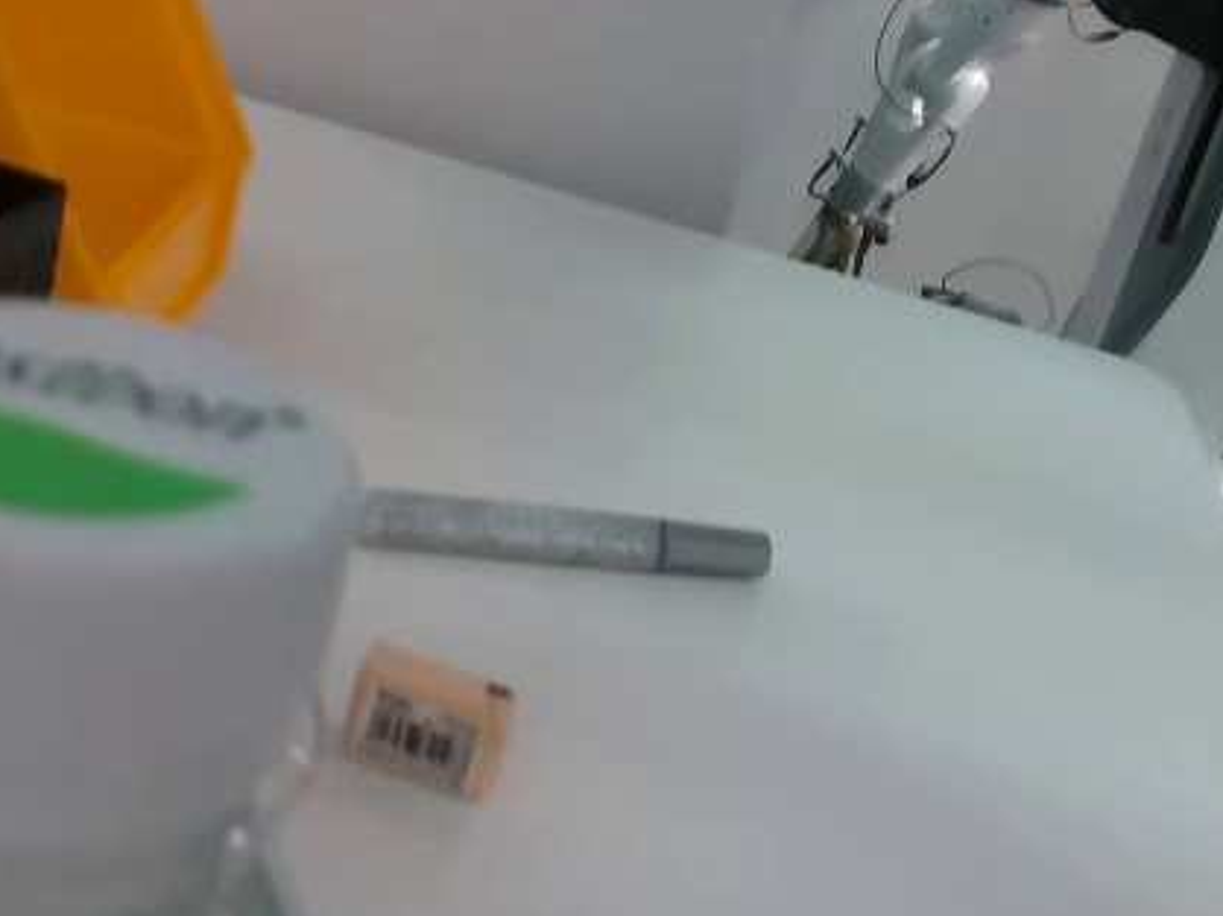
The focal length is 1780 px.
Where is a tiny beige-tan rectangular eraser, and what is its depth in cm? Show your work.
Position in the image: (431, 724)
Edge pixels: (351, 694), (505, 749)
Span in the image = √((505 - 351)² + (749 - 694)²) = 164 px
Actual span ≈ 3.4 cm
Distance = focal length · actual span / span in the image = 1780 · 3.4 / 164 = 36.9 cm
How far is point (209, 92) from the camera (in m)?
0.507
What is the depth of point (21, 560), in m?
0.086
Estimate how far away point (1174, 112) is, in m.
2.047
